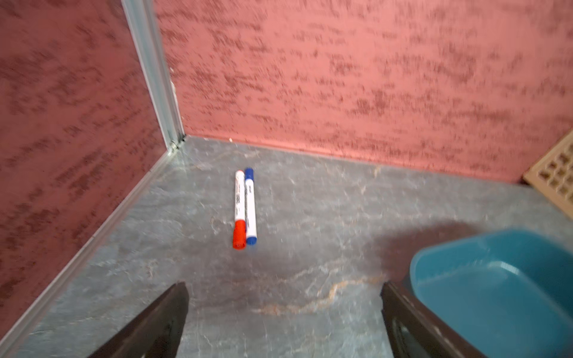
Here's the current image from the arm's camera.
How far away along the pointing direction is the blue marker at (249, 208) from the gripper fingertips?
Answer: About 197 millimeters.
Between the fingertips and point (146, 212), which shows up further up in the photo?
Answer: Point (146, 212).
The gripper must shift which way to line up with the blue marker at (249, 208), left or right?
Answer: Left.
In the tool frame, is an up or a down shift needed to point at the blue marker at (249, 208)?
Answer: Down.
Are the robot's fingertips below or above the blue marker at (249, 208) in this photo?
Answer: Below.
